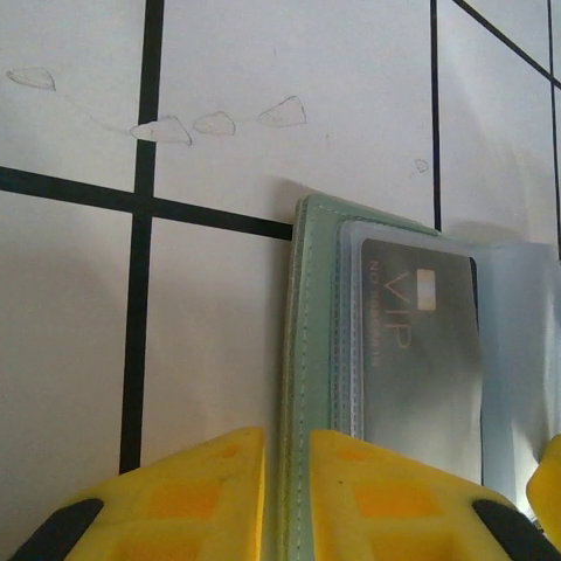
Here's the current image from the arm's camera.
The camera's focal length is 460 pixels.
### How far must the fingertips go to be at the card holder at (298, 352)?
Approximately 2cm

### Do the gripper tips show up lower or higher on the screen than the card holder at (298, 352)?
Lower

